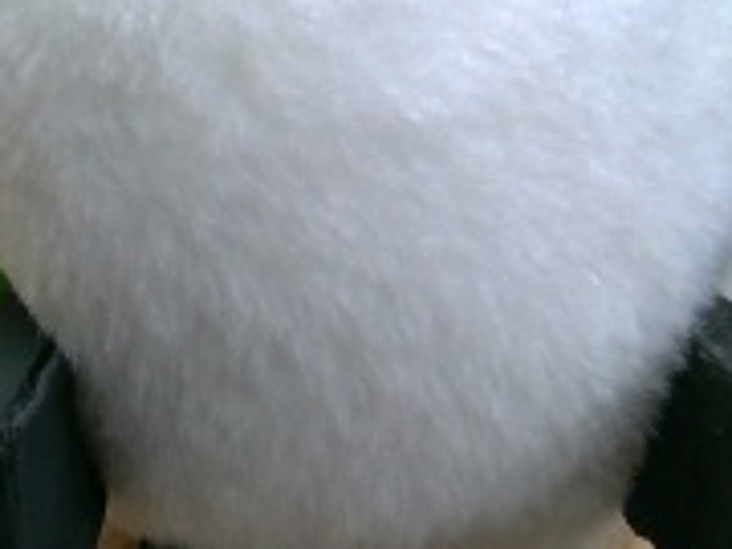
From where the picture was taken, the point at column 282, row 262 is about 83 mm away.
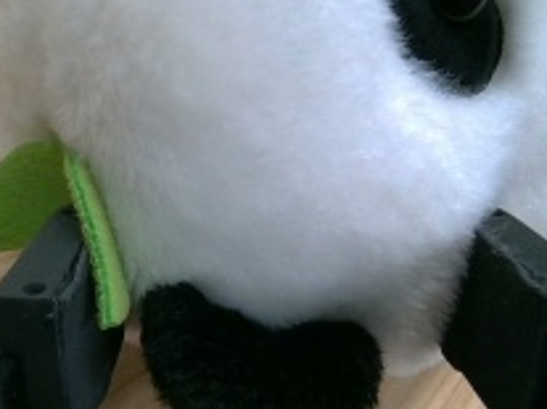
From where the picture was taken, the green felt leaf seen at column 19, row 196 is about 95 mm away.
